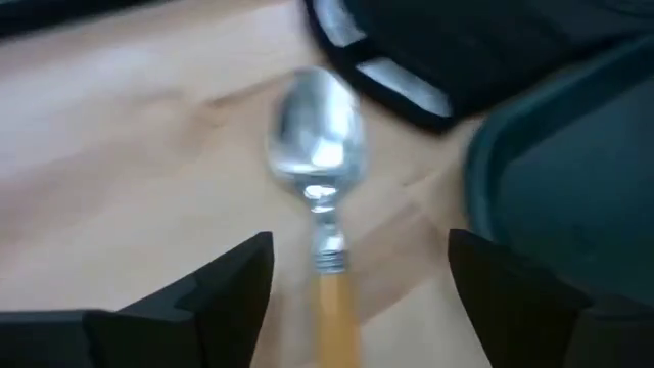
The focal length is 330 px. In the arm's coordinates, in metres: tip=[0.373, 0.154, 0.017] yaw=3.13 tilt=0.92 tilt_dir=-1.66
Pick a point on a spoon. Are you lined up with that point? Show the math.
Spoon: pixel (319, 194)
Spot straight below the gripper: (351, 266)
Offset right in the image ~ -0.012 m
Offset up in the image ~ 0.030 m
Image right, in the arm's axes = (cos(yaw), sin(yaw)) = (cos(3.13), sin(3.13)) = (-1.000, 0.012)
Image up, in the arm's axes = (-sin(yaw), cos(yaw)) = (-0.012, -1.000)
Move = offset right * image right + offset up * image up = -0.012 * (-1.000, 0.012) + 0.030 * (-0.012, -1.000) = (0.012, -0.030) m
Target = tip + move = (0.373, 0.154) + (0.012, -0.030) = (0.385, 0.124) m
Distance to move = sqrt(0.012**2 + (-0.030)**2) = 0.032 m
Lined up (within 0.02 m)? 0.032 >= 0.02, so no
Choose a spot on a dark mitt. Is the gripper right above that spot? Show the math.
Dark mitt: pixel (461, 51)
Spot straight below the gripper: (351, 266)
Offset right in the image ~ 0.058 m
Offset up in the image ~ 0.107 m
Image right, in the arm's axes = (cos(yaw), sin(yaw)) = (cos(3.13), sin(3.13)) = (-1.000, 0.012)
Image up, in the arm's axes = (-sin(yaw), cos(yaw)) = (-0.012, -1.000)
Move = offset right * image right + offset up * image up = 0.058 * (-1.000, 0.012) + 0.107 * (-0.012, -1.000) = (-0.059, -0.106) m
Target = tip + move = (0.373, 0.154) + (-0.059, -0.106) = (0.314, 0.048) m
Distance to move = sqrt((-0.059)**2 + (-0.106)**2) = 0.121 m
Lined up (within 0.02 m)? 0.121 >= 0.02, so no
